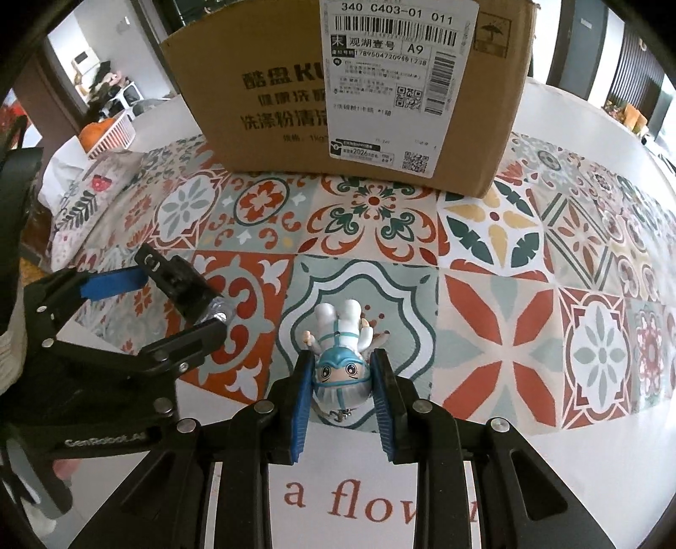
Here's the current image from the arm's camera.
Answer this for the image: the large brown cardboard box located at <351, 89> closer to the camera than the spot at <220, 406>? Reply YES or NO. YES
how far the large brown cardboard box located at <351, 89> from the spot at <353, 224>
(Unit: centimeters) 9.1 cm
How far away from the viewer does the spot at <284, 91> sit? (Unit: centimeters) 12.5 cm
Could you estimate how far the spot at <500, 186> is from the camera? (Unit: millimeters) 176 mm
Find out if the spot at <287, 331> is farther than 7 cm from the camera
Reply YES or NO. YES
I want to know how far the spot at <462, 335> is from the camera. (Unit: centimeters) 13.7 cm
